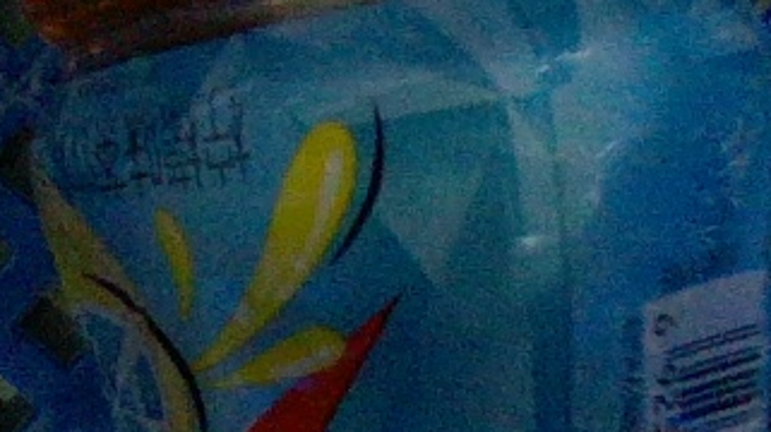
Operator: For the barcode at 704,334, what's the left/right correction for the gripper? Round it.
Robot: Right by 3 centimeters.
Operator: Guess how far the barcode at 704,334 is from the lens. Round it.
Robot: ~7 centimeters.
